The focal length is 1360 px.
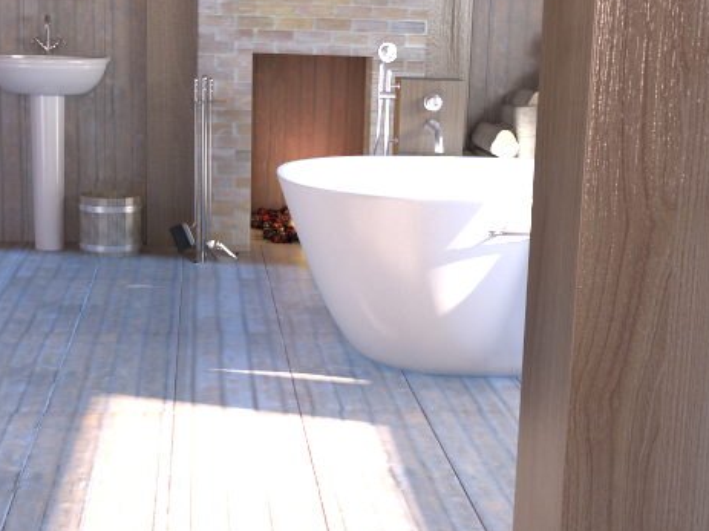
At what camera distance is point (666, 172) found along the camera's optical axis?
1553mm

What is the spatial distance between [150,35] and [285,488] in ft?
12.0

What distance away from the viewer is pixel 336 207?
4.45 metres

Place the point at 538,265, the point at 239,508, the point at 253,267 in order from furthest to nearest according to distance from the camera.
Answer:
the point at 253,267
the point at 239,508
the point at 538,265

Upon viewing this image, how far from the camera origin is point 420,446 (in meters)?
3.95

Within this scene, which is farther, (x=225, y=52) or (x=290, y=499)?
(x=225, y=52)

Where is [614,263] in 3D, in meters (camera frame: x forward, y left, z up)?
(1.57, -0.30, 0.00)

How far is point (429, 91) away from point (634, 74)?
13.1 ft

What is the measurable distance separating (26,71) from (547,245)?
16.5 ft

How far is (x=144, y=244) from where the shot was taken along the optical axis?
6.95 meters

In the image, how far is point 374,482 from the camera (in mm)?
3639

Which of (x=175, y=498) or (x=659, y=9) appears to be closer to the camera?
(x=659, y=9)

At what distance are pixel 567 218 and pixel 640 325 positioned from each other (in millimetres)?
154

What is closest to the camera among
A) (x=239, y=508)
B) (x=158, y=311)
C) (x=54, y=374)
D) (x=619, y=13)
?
(x=619, y=13)

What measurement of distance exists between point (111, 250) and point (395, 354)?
2360 millimetres

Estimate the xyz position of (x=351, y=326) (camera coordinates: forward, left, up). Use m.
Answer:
(4.71, 0.01, -0.21)

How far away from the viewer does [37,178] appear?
664cm

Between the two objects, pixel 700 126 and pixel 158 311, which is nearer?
pixel 700 126

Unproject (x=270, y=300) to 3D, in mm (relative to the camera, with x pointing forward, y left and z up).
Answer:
(5764, 356, -150)

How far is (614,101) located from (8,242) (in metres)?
5.72

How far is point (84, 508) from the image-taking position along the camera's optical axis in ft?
11.2

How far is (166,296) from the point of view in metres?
5.79

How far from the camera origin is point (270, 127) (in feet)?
26.7
